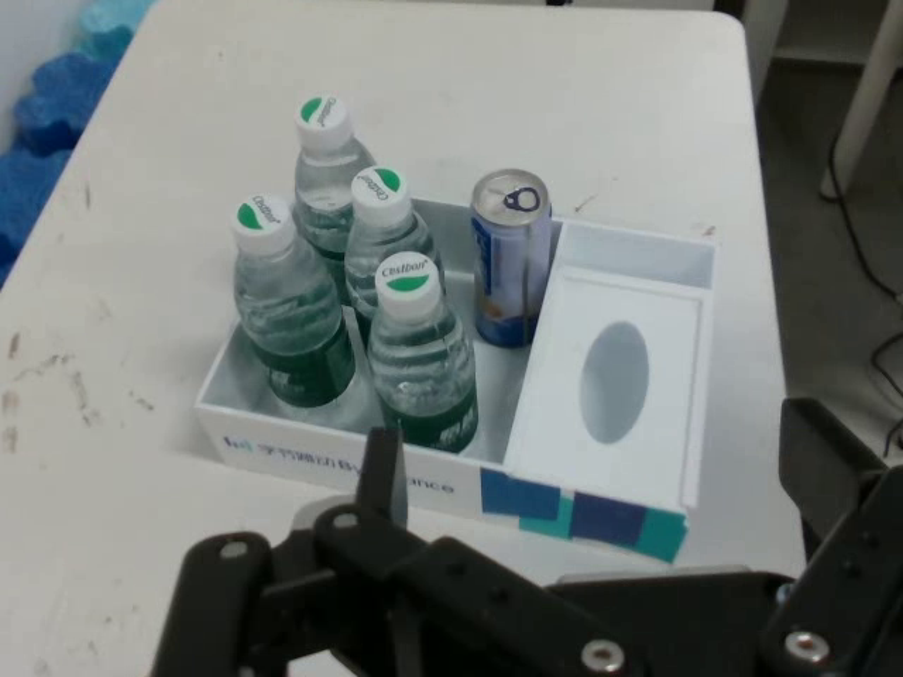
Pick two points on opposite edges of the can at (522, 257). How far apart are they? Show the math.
Physical span ≈ 4.8 cm
Opposite edges: (476, 260), (550, 256)
Span in pixels = √((550 - 476)² + (260 - 256)²) = 74 px
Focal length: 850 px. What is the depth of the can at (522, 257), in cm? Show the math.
Depth = focal length · physical span / span in pixels = 850 · 4.8 / 74 = 55.1 cm
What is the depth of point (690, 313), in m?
0.541
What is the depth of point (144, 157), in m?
0.749
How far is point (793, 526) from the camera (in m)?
0.539
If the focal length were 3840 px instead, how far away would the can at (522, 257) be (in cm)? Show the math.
Depth = focal length · physical span / span in pixels = 3840 · 4.8 / 74 = 249.1 cm
